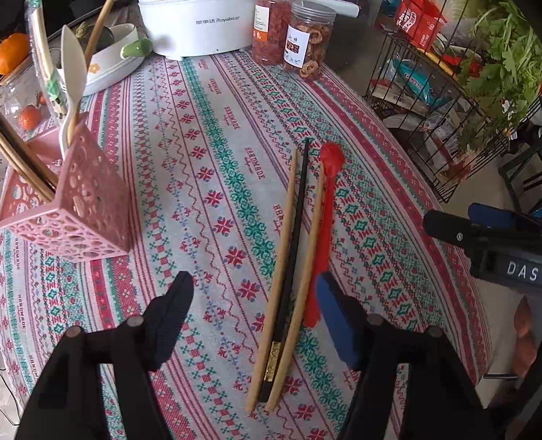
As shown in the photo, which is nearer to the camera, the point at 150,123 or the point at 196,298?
the point at 196,298

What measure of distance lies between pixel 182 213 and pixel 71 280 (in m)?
0.133

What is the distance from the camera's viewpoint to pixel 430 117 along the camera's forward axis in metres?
0.310

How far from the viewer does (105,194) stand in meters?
0.136

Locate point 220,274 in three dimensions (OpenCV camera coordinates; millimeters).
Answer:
(-39, 43, 170)

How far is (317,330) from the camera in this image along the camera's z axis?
0.525ft

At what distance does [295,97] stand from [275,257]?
21.0 cm

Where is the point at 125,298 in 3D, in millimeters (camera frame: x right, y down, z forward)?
(-118, 66, 150)

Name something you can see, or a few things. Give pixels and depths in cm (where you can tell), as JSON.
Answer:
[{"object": "pink perforated basket", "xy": [68, 211], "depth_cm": 8.6}, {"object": "squash", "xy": [102, 38]}, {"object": "black chopstick", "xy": [293, 244], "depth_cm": 18.4}, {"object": "white electric pot", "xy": [198, 16]}, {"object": "orange", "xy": [9, 57]}, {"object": "red spoon", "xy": [327, 217], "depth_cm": 19.9}]

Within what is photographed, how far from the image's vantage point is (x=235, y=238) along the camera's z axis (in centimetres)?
18.3

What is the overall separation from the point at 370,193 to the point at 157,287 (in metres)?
0.218

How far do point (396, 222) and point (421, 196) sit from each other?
0.176 feet

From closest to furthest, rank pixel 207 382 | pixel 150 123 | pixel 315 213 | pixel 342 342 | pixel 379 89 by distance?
pixel 342 342
pixel 207 382
pixel 315 213
pixel 150 123
pixel 379 89

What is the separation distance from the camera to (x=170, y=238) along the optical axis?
6.93 inches

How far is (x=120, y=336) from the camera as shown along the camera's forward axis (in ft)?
0.191

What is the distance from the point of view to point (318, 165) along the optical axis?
224mm

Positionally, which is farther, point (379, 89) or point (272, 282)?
point (379, 89)

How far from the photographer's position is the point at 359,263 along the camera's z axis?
7.30 inches
